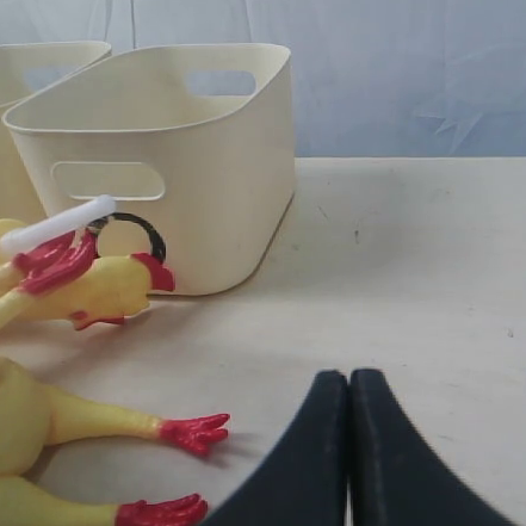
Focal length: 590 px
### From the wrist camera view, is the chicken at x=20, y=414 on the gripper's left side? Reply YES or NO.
YES

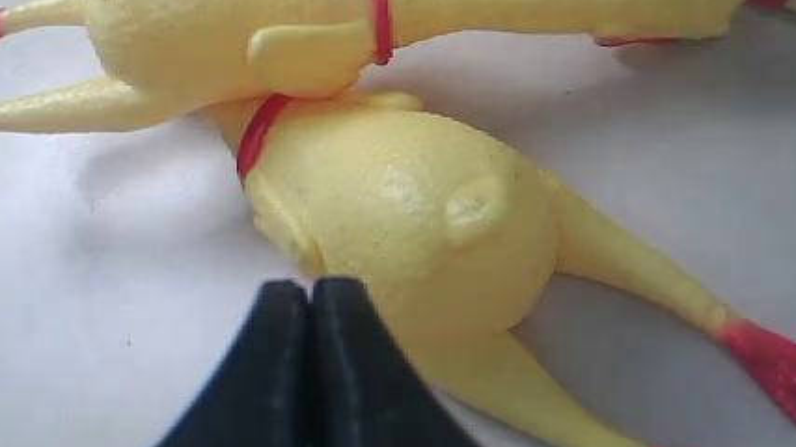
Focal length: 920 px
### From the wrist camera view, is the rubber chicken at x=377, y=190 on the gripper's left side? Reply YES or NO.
NO

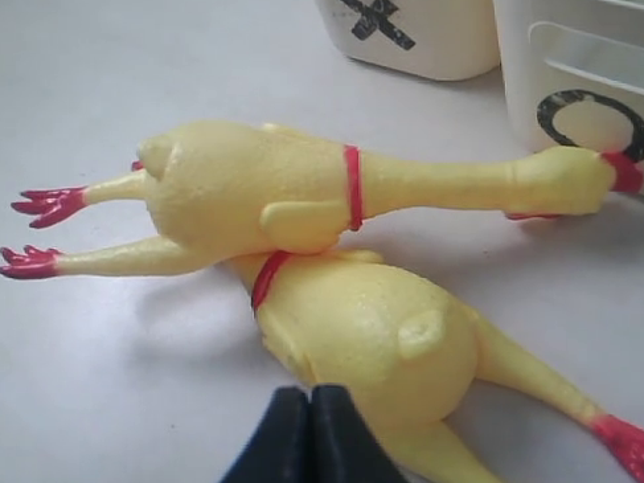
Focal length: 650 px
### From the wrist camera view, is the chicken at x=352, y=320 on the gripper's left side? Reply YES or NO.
NO

